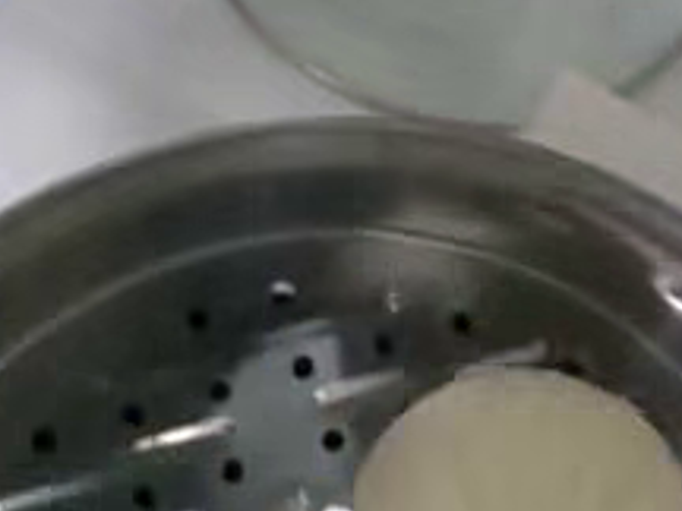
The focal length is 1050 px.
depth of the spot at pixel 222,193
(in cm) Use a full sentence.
Relative to the camera, the spot at pixel 222,193 sits at a depth of 26.3 cm.
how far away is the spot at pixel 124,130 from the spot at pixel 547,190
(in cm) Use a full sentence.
The segment joining the spot at pixel 547,190 and the spot at pixel 124,130 has a length of 26.7 cm.
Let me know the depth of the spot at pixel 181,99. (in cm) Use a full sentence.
The spot at pixel 181,99 sits 49.0 cm from the camera.
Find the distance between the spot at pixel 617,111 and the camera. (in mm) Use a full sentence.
The spot at pixel 617,111 appears at a camera distance of 288 mm.
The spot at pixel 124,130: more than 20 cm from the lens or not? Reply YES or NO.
YES
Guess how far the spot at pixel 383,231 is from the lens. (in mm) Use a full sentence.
The camera sees the spot at pixel 383,231 at a depth of 303 mm.
